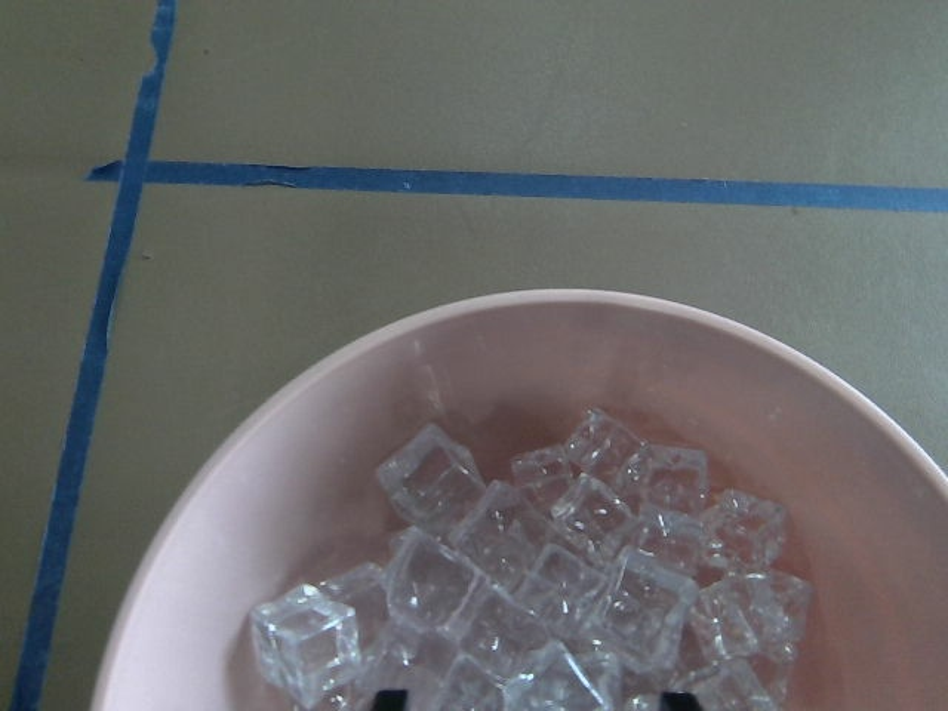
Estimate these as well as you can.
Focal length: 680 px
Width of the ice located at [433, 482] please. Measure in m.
Best guess: 0.028 metres.
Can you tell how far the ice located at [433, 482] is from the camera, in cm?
I'd say 21.1 centimetres.
